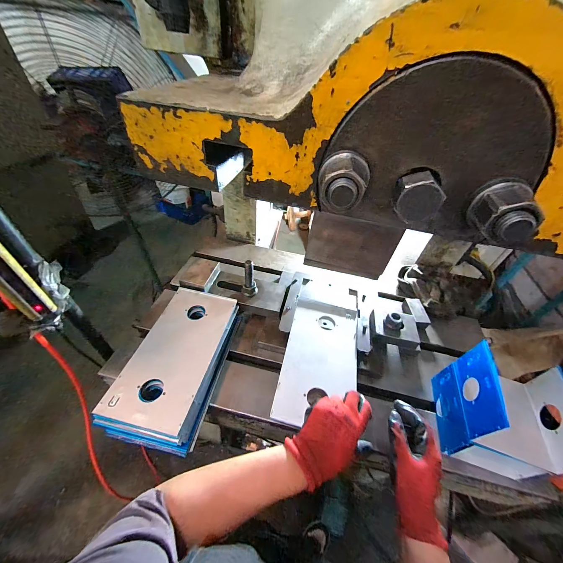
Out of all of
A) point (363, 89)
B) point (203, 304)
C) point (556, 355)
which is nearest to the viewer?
point (363, 89)

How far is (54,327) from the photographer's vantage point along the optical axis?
0.420 m

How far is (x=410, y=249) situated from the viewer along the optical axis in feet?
2.857

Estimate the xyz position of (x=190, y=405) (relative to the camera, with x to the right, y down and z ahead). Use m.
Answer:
(-0.154, 0.209, 0.408)

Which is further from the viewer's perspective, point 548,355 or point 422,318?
point 548,355

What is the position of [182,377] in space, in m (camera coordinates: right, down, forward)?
(-0.179, 0.174, 0.439)

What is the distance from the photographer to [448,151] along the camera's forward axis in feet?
0.538

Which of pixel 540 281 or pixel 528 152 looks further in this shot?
pixel 540 281

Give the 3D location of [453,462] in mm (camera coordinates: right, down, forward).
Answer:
(313, 330, 441)

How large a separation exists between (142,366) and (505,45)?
0.567m

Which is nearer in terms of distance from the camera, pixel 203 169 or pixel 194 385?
pixel 203 169

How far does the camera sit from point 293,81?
0.192 meters

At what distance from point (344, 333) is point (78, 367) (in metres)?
0.634

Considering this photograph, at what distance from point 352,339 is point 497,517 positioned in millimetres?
1210

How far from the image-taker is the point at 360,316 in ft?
1.882

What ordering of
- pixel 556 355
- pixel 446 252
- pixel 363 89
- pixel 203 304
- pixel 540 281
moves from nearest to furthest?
pixel 363 89 < pixel 203 304 < pixel 446 252 < pixel 556 355 < pixel 540 281

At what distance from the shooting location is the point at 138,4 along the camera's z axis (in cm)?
31.7

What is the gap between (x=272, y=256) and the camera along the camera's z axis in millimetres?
793

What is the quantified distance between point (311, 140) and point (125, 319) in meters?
0.709

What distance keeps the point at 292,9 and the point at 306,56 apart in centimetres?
2.9

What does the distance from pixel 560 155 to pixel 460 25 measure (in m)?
0.102

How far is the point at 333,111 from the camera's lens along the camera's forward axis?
0.529ft

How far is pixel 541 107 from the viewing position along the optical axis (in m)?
0.139
